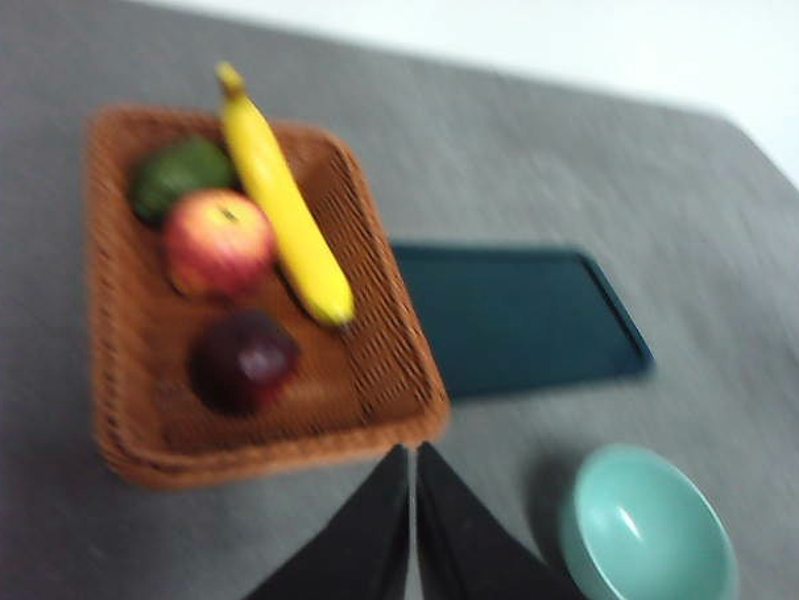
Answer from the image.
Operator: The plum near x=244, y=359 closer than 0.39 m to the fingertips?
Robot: yes
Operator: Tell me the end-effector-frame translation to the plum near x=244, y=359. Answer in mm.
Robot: left: 97 mm, down: 70 mm, forward: 204 mm
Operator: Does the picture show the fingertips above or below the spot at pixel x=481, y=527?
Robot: above
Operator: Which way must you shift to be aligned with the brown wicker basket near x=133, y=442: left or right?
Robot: left
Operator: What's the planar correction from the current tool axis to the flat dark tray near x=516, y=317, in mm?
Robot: right: 93 mm, down: 120 mm
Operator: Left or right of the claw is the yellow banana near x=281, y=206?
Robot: left
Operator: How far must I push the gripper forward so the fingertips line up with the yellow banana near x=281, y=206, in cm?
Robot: 33.3 cm
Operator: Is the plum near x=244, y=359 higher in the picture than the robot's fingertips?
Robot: yes
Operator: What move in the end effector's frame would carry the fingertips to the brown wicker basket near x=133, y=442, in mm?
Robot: left: 137 mm, down: 89 mm, forward: 148 mm
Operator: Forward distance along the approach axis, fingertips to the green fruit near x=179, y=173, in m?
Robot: 0.316 m
